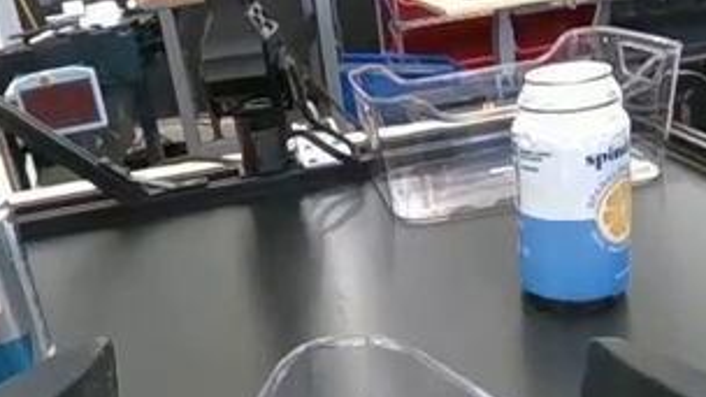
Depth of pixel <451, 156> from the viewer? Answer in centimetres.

Depth: 64.4 cm.

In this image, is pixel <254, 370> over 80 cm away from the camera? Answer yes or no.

No

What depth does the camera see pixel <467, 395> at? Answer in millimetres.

I'd estimate 396 mm.

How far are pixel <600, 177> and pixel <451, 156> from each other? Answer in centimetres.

The distance is about 21.5 cm.

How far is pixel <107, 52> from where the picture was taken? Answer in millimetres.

Estimated at 3095 mm.

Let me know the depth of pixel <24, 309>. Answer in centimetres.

The camera is 38.9 cm from pixel <24, 309>.

